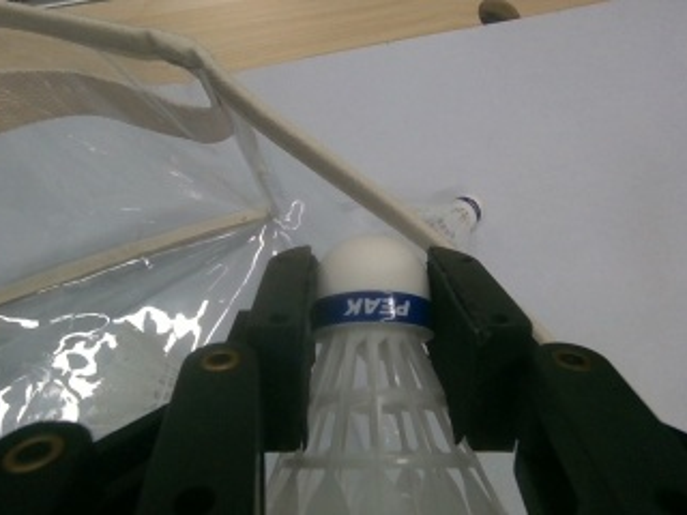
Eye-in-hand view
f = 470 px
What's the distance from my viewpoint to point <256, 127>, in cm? about 13.3 cm
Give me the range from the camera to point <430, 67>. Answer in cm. about 40.9 cm
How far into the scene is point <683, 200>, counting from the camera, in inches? about 17.4 in
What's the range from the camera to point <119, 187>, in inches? about 12.3 in
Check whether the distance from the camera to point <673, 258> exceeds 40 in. no
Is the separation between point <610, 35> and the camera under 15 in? no
